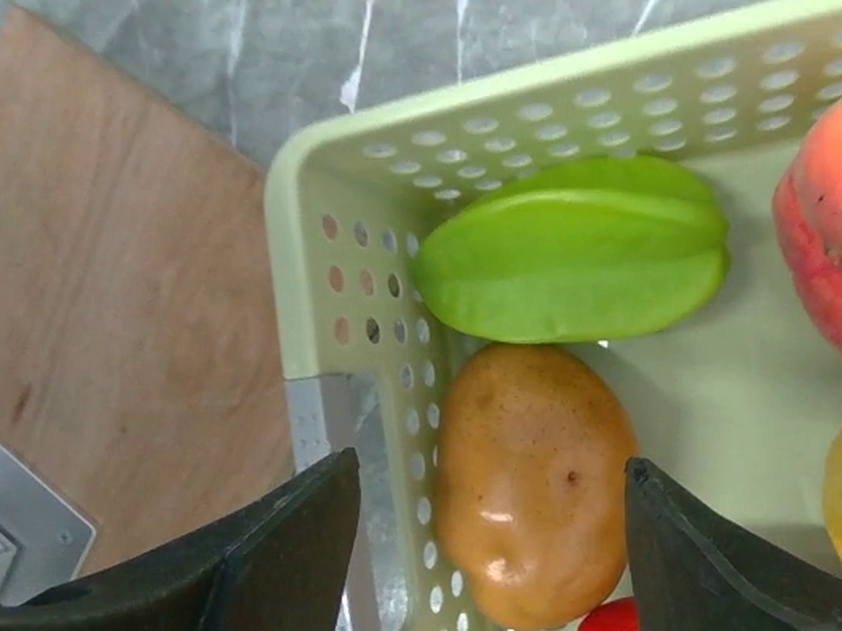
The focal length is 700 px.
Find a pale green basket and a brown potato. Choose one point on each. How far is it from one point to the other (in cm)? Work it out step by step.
Pale green basket: at (304, 208), depth ≈ 18.6 cm
Brown potato: at (532, 480), depth ≈ 19.4 cm
Difference across the image ≈ 9.6 cm
Depth difference = 19.4 - 18.6 = 0.8 cm
Straight-line distance = √(difference across the image² + depth difference²) = √(9.6² + 0.8²) = 9.6 cm
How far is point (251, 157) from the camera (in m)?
0.280
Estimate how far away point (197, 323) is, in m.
0.280
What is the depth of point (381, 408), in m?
0.206
